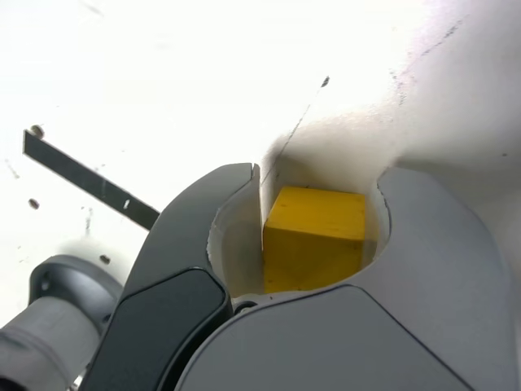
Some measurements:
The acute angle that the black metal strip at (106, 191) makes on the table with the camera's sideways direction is 26 degrees.
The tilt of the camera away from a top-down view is 32 degrees.
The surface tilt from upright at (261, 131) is 90 degrees.
